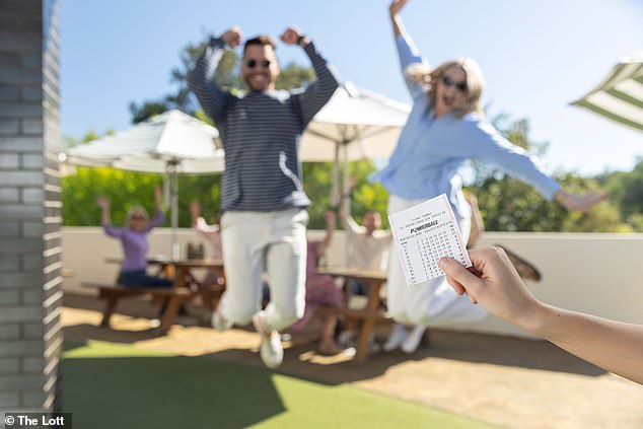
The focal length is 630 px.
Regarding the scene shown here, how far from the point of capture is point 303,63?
25.2 metres

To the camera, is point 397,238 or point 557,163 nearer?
point 397,238

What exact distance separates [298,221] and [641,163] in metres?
33.4

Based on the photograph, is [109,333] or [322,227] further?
[322,227]

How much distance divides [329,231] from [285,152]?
1.88 m

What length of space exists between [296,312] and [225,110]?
1.18m

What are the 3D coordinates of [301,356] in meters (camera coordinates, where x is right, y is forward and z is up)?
(-0.15, 4.86, -1.10)

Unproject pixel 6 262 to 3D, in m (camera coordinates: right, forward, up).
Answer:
(-1.04, 2.07, -0.16)

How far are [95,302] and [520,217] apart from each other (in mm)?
10140

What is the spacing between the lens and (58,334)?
2.35 metres

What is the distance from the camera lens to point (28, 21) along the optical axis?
6.78 ft

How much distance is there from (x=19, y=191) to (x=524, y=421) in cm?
264

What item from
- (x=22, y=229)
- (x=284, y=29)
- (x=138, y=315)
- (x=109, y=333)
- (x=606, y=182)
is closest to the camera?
(x=22, y=229)

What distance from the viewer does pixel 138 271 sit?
248 inches

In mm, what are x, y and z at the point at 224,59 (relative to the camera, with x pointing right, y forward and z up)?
(-3773, 24453, 6045)

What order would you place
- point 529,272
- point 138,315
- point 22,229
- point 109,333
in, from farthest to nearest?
point 138,315
point 109,333
point 529,272
point 22,229

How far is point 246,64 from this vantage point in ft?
11.4

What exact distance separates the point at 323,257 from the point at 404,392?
7.49 feet

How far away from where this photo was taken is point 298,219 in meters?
3.39

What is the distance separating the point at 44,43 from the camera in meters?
2.10

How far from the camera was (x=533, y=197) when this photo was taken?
14.5 metres

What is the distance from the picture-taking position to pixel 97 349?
4.95 m

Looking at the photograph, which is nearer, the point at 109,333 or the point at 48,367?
the point at 48,367
